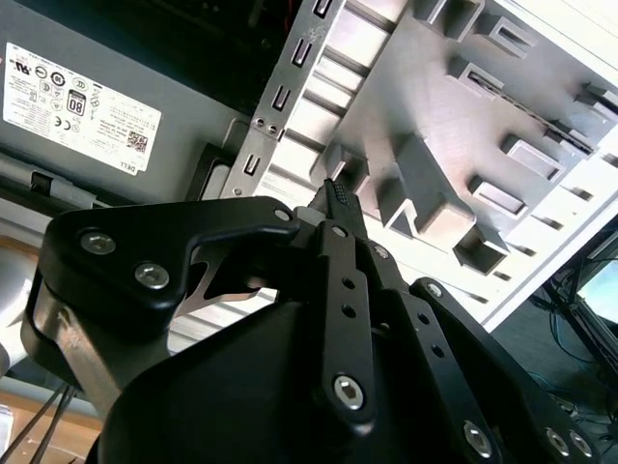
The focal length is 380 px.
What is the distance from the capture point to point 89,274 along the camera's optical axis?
2.82 inches

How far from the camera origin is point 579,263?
1135 millimetres

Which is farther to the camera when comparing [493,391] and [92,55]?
[92,55]

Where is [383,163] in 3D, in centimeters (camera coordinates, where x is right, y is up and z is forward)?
(7.3, 6.3, 36.9)

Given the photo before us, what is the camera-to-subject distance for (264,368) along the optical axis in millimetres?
72

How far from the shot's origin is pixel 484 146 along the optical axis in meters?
0.35

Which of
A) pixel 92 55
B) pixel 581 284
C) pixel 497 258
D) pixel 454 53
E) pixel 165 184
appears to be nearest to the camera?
pixel 92 55

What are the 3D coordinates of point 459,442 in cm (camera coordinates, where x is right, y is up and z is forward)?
(2.6, -3.6, 6.4)

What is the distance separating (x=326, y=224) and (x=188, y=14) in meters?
0.27

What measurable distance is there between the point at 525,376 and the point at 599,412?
245.9 cm

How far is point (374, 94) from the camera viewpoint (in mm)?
336

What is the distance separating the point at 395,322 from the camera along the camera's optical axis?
0.10m

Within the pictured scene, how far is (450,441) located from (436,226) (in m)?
0.19

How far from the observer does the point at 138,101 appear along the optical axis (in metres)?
0.20

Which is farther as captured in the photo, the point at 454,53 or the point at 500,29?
the point at 454,53

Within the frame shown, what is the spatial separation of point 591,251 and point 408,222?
1.05m

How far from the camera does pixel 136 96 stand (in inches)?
7.64

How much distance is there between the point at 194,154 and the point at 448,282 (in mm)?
349

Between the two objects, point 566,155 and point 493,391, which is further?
point 566,155

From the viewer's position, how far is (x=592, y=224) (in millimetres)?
403

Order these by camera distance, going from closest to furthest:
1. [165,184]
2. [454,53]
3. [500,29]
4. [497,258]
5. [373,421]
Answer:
[373,421], [165,184], [500,29], [454,53], [497,258]

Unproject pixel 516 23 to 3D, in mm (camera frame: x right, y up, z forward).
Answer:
(165, 162, 299)

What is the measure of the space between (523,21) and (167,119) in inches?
11.21
